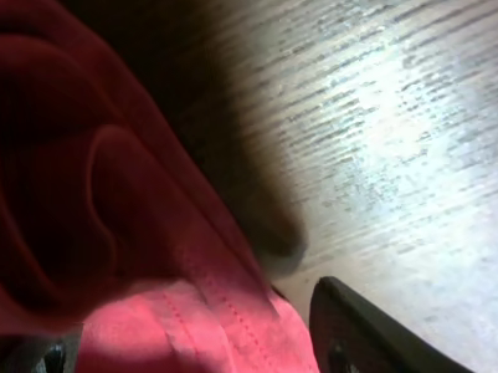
1. Looking at the image, how far left or right of the fingertips is the red cloth @ (x=5, y=113)? Answer in centimetres.
Left by 3.1 cm.
